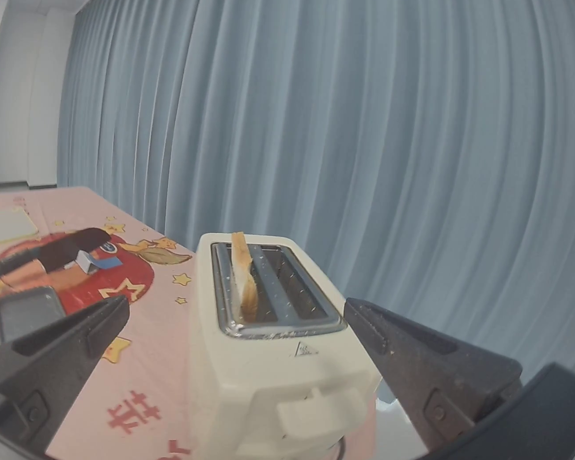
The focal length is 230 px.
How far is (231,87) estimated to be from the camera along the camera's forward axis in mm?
863

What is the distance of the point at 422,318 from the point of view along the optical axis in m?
0.855

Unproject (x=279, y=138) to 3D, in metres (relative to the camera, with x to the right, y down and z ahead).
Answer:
(-0.023, -0.333, 0.799)

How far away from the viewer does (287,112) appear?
76.6 centimetres

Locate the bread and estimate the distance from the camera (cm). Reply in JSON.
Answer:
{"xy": [243, 283], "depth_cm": 18.2}

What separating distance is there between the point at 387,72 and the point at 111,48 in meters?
2.165

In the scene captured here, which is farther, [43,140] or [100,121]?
[43,140]

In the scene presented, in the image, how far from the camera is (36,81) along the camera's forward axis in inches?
58.19

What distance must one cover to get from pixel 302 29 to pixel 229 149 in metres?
0.587

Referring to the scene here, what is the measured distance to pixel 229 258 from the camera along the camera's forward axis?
0.238 meters

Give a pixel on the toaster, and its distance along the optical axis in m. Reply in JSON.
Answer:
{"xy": [273, 369], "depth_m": 0.124}

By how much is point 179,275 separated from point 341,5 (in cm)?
99.9

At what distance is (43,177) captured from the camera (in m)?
2.085

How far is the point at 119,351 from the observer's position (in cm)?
23.6

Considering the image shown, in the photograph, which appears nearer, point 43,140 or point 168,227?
point 168,227

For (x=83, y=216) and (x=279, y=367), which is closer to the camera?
(x=279, y=367)

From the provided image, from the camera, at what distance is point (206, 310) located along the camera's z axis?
158 mm

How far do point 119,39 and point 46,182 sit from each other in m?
2.591

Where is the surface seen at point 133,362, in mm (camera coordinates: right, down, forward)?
(-181, 177, 232)
